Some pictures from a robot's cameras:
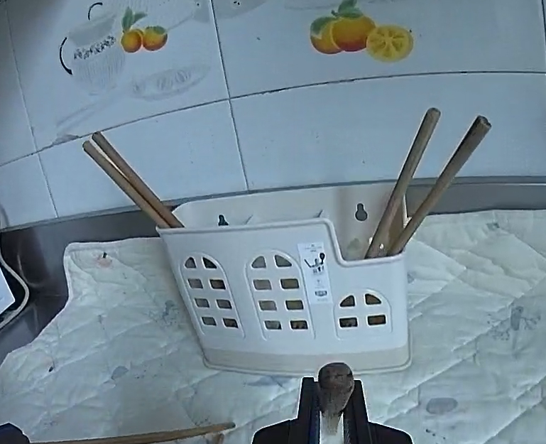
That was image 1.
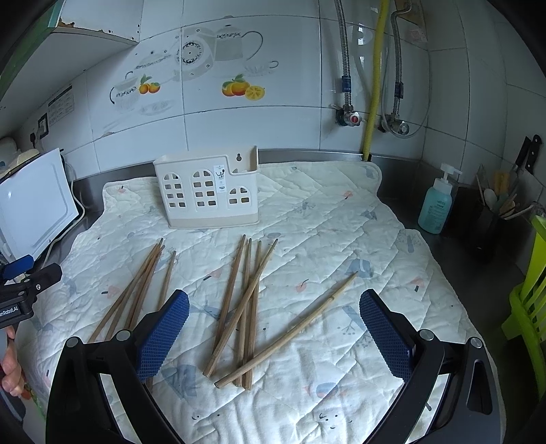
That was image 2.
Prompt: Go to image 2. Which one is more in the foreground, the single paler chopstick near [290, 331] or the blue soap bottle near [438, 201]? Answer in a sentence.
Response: Comparing the single paler chopstick near [290, 331] and the blue soap bottle near [438, 201], the smaller distance from the camera belongs to the single paler chopstick.

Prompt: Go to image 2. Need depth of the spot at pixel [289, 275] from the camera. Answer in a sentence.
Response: From where the picture was taken, the spot at pixel [289, 275] is about 29.5 cm away.

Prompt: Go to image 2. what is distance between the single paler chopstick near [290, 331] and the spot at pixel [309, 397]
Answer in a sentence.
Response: A straight line from the single paler chopstick near [290, 331] to the spot at pixel [309, 397] would be 7.8 cm long.

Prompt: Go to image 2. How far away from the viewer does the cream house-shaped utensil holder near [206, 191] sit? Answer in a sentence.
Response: Measured from the camera, the cream house-shaped utensil holder near [206, 191] is 36.2 cm away.

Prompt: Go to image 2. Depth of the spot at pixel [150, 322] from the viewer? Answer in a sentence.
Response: The spot at pixel [150, 322] has a depth from the camera of 7.3 cm.

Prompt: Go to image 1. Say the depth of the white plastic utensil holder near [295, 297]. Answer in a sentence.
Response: In camera coordinates, the white plastic utensil holder near [295, 297] has a depth of 33.1 cm.

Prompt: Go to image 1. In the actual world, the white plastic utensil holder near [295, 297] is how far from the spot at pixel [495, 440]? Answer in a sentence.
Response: distance from the white plastic utensil holder near [295, 297] to the spot at pixel [495, 440] is roughly 18.3 cm

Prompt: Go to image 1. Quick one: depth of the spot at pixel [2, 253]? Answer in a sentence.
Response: The camera depth at the spot at pixel [2, 253] is 67.2 cm.

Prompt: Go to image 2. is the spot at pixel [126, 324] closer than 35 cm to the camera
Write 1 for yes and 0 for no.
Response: 1

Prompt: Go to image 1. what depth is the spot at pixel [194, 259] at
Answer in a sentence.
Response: The z-distance from the camera to the spot at pixel [194, 259] is 34.8 cm.

